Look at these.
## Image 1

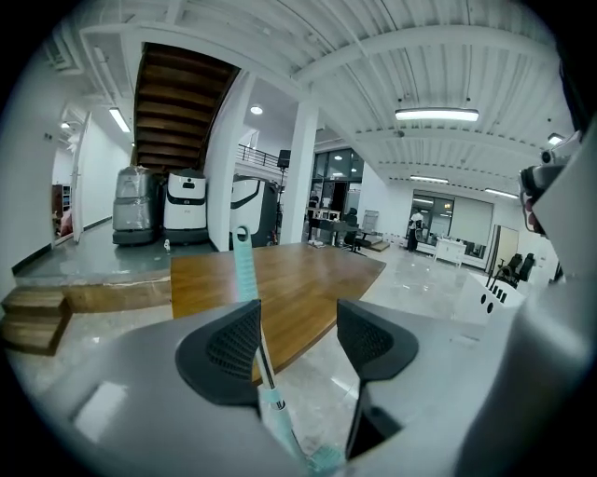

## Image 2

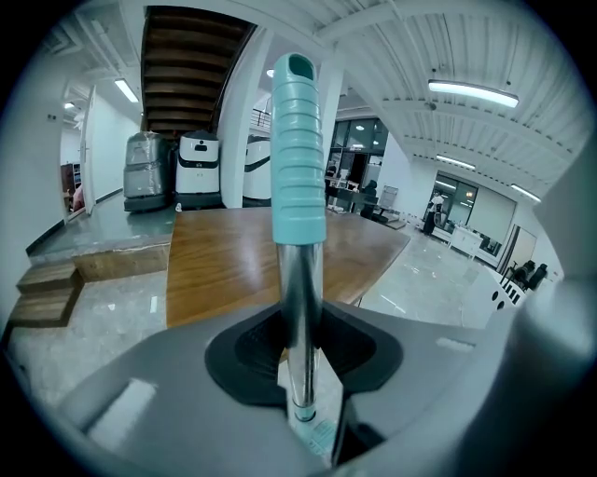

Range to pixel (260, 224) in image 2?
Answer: approximately 1.6 feet
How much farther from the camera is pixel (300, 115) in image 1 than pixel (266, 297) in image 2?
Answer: 4.8 feet
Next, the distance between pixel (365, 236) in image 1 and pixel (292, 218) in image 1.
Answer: approximately 7.5 feet
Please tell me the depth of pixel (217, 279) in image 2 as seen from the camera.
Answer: approximately 0.7 feet
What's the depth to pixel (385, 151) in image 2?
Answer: approximately 17.1 feet
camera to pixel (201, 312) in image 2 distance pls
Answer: approximately 0.5 feet
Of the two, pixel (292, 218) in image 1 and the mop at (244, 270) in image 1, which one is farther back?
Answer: pixel (292, 218) in image 1
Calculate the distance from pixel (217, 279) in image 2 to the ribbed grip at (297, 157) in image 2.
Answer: approximately 0.8 feet
